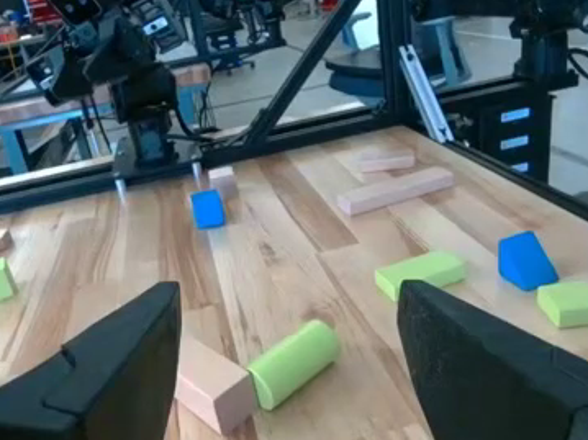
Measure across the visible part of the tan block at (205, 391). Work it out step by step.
Physical size ≈ 3.9 cm
Opposite edges: (192, 412), (228, 358)
Apparent size = √((228 - 192)² + (412 - 358)²) = 65 px
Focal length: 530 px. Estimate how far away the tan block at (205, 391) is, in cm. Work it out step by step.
Distance from the camera = focal length · physical size / apparent size = 530 · 3.9 / 65 = 31.8 cm
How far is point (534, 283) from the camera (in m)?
0.37
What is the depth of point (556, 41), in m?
0.77
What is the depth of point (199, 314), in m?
0.42
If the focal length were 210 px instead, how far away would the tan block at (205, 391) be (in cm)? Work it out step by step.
Distance from the camera = focal length · physical size / apparent size = 210 · 3.9 / 65 = 12.6 cm
